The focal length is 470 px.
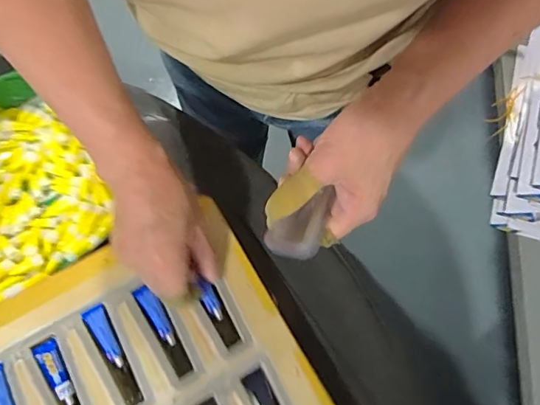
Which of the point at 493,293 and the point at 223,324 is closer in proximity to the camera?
the point at 223,324

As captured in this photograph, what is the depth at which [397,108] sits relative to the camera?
31.9cm

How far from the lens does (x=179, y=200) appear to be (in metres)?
0.391

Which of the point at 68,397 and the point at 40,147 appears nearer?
the point at 68,397

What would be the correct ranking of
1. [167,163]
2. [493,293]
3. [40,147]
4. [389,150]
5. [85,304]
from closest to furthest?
[389,150] < [167,163] < [85,304] < [40,147] < [493,293]

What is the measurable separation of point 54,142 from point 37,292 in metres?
0.163

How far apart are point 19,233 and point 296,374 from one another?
12.26 inches

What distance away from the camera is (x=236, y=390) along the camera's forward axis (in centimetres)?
41.7

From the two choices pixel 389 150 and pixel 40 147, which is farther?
pixel 40 147

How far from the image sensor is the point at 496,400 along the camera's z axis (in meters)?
1.103

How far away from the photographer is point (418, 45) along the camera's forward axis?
13.42 inches

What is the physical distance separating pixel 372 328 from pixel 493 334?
86.9cm

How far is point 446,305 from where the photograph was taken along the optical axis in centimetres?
125.6

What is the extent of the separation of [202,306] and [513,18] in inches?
13.43

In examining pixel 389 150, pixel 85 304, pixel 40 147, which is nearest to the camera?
pixel 389 150

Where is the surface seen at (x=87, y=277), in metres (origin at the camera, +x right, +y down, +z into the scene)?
(-0.171, 0.070, 0.444)

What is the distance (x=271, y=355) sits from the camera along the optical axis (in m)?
0.428

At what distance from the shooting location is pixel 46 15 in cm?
33.9

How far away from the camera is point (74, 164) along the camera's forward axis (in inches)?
19.83

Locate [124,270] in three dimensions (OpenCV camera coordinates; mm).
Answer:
(-137, 64, 446)

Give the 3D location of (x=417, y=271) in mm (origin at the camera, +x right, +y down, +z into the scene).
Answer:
(409, 191, 1305)

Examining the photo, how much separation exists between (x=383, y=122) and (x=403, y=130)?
18 mm

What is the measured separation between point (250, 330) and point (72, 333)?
16.0 centimetres
